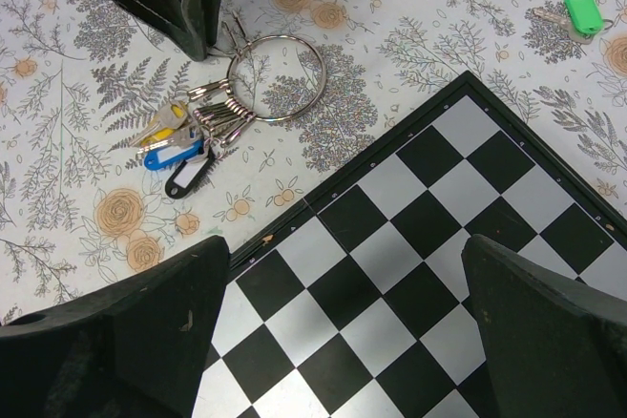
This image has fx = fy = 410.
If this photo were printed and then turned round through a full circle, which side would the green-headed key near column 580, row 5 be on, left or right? right
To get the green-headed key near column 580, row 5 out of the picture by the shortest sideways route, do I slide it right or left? right
